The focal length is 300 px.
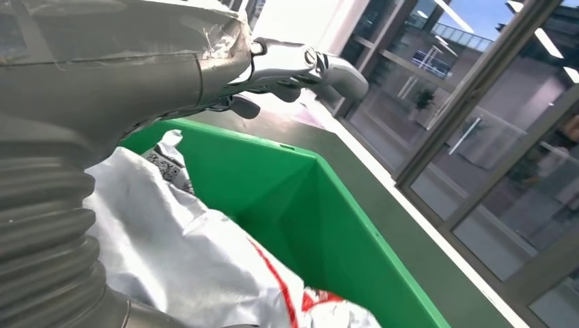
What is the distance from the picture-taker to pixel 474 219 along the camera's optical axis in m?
2.002

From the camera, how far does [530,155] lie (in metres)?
1.812

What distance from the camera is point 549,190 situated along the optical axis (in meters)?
1.708

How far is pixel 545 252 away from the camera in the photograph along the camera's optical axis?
5.368ft

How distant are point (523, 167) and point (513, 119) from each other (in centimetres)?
32.6

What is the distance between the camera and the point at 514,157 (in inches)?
72.90

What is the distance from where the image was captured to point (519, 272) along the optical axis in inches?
67.22

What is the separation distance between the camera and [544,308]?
1.606 meters

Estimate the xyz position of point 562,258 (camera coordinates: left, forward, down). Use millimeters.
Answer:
(-1471, 1578, 503)

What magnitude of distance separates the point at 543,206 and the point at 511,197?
164 millimetres

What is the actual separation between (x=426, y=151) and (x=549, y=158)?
759 millimetres

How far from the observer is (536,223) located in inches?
67.89

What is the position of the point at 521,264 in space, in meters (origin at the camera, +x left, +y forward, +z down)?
(-1.376, 1.731, 0.589)

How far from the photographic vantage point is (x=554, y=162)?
5.637 ft

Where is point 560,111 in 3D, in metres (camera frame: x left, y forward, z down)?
(-1.589, 1.712, -0.324)
